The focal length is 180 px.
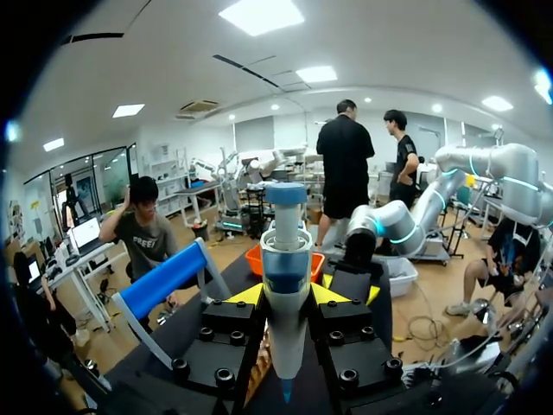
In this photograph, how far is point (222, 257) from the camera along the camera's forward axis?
2.29m

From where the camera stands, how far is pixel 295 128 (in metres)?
5.10

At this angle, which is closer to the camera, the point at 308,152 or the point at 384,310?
the point at 384,310

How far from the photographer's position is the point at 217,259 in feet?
7.32

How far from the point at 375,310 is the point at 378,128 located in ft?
16.75

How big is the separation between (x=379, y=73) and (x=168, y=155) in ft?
16.23

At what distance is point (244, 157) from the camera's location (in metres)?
5.91

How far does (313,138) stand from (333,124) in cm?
386.2

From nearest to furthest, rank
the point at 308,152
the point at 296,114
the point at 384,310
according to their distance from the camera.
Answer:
the point at 384,310, the point at 308,152, the point at 296,114

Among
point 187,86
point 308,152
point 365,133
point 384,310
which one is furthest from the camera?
point 187,86

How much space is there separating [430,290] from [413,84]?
10.947 ft

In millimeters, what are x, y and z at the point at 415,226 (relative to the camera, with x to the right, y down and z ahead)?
(394, 29, 458)

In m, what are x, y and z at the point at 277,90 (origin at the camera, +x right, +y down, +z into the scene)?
(-0.161, -2.600, 3.134)

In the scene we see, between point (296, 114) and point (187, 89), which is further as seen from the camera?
point (296, 114)

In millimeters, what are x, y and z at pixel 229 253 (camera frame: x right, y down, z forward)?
(-763, 506, 2383)

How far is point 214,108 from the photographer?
12.043 ft

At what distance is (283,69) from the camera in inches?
85.53

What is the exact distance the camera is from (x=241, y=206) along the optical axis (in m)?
3.22

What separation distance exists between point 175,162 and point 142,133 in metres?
1.33

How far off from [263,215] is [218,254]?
2.893 ft

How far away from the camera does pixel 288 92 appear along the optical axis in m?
3.25

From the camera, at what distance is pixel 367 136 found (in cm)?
137.7
